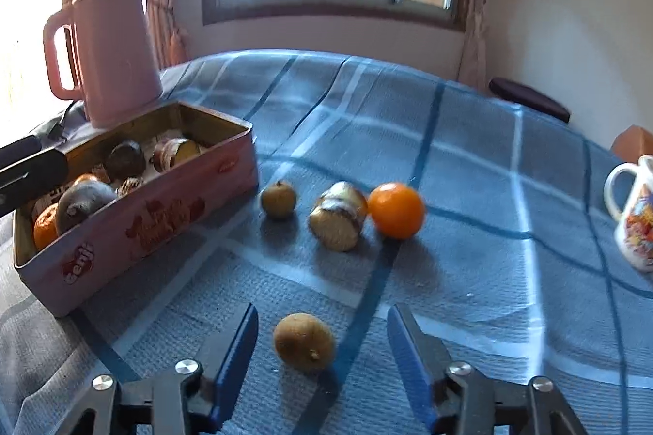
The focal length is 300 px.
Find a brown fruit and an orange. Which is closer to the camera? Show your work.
Brown fruit: pixel (305, 345), depth ≈ 11.7 cm
Orange: pixel (396, 207), depth ≈ 17.9 cm
Depths: 11.7 < 17.9
Closer to the camera: brown fruit
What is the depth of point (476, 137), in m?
0.28
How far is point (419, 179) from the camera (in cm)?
24.8
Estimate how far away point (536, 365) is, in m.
0.12
